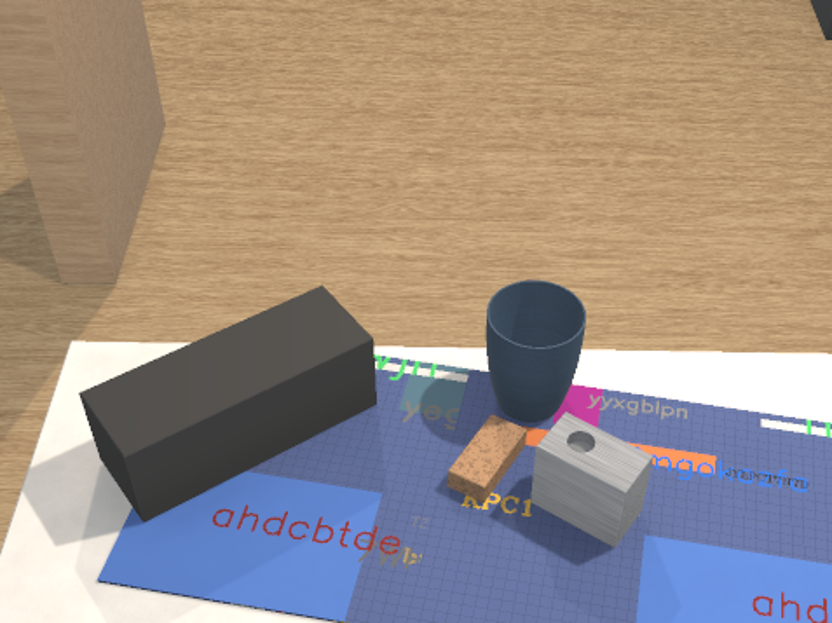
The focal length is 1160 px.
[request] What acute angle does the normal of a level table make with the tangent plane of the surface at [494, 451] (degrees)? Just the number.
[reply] 89
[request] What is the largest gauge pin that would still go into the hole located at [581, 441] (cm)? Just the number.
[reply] 2
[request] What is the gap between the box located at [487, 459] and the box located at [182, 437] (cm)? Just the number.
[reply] 9
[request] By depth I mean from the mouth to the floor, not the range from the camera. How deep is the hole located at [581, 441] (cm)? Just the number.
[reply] 1
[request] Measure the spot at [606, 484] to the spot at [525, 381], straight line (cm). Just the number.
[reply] 11
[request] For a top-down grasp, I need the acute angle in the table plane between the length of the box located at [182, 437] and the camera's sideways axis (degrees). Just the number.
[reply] 34
